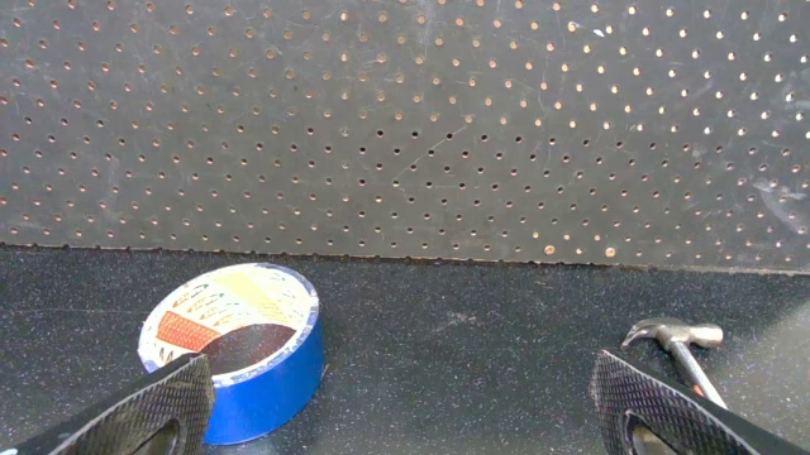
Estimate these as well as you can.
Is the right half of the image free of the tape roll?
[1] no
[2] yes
2

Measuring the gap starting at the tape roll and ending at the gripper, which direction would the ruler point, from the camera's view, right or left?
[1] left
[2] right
2

